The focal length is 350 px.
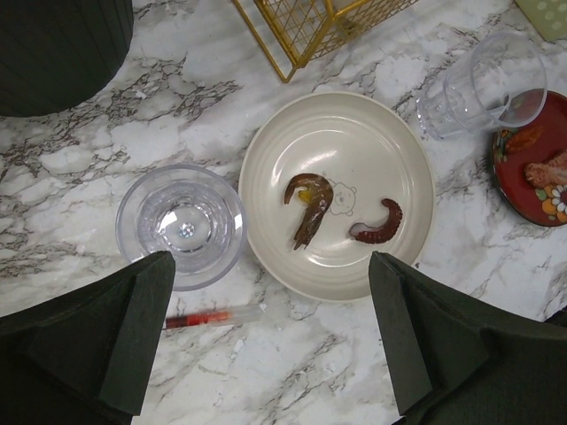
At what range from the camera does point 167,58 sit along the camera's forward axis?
316 mm

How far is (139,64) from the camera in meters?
0.309

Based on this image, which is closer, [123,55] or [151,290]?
[151,290]

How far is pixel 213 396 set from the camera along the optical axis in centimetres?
31.7

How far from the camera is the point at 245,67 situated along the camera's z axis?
13.12 inches

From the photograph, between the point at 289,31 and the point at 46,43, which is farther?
the point at 289,31

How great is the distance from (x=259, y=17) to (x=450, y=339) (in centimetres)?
34.9

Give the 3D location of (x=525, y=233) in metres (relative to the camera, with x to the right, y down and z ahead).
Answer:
(0.287, 0.020, 0.412)

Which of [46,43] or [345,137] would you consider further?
[345,137]

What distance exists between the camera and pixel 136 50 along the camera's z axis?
1.013 feet

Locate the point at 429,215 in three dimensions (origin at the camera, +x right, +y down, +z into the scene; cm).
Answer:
(14.4, -0.1, 34.9)

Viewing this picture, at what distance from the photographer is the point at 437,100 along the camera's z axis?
350 mm

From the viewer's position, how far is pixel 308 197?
33.2cm

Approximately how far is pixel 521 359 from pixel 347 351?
31.9cm

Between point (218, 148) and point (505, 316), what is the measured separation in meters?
0.285

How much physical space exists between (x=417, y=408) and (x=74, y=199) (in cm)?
30.1

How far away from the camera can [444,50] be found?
39.1cm

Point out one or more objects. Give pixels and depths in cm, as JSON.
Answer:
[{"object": "cream plate", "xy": [337, 190], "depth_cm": 34.7}, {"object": "pen", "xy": [208, 316], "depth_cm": 31.0}]
